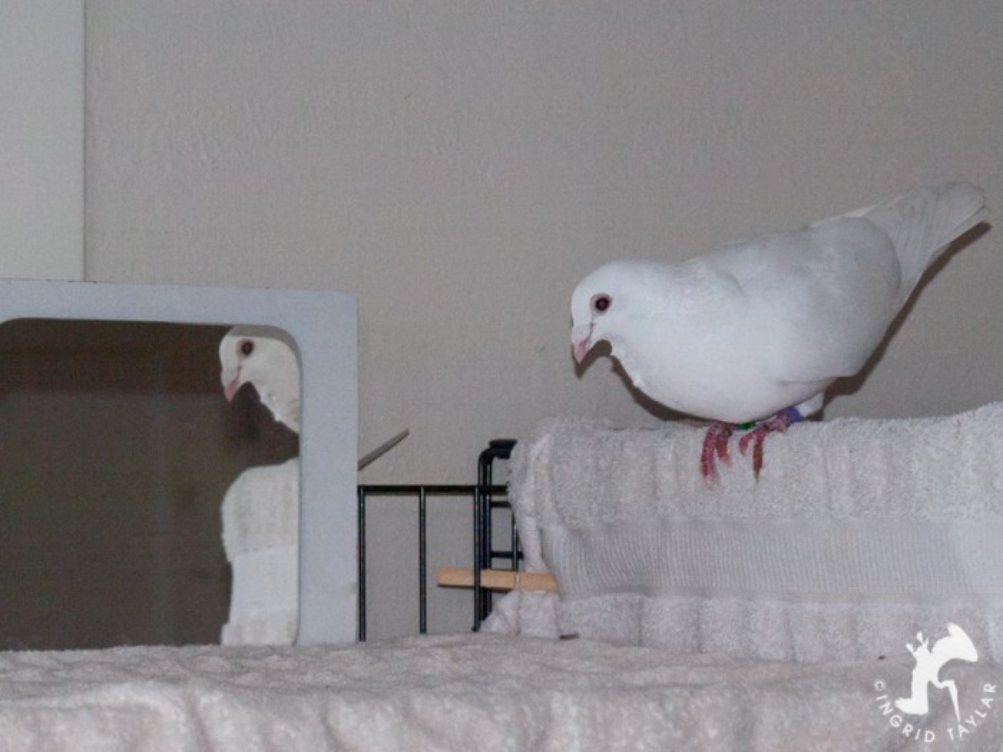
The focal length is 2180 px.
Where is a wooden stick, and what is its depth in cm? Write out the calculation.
Position in the image: (496, 579)
Edge pixels: (436, 576), (556, 582)
Apparent size = sqrt((556 - 436)**2 + (582 - 576)**2) = 120 px
True size ~ 9.0 cm
Distance = focal length * true size / apparent size = 2180 * 9.0 / 120 = 163.5 cm
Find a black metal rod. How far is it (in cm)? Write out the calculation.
Position in the image: (423, 565)
Edge pixels: (421, 489), (423, 633)
Apparent size = sqrt((423 - 421)**2 + (633 - 489)**2) = 144 px
True size ~ 11.0 cm
Distance = focal length * true size / apparent size = 2180 * 11.0 / 144 = 166.5 cm
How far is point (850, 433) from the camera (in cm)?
134.8
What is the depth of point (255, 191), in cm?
169.2
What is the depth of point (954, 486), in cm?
128.3
